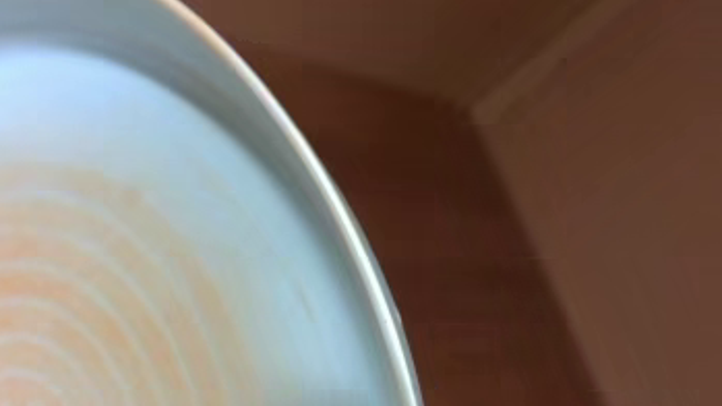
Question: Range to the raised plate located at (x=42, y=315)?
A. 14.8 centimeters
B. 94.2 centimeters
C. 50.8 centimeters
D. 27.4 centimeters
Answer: A

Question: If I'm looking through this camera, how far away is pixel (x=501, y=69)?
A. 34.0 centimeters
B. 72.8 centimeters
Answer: B

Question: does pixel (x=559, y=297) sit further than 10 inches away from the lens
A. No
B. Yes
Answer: B

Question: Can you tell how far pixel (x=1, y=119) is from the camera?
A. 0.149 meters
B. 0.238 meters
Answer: A

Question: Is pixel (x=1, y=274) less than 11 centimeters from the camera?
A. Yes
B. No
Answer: B

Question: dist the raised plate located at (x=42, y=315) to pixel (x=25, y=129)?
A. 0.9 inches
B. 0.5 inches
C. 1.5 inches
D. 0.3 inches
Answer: C

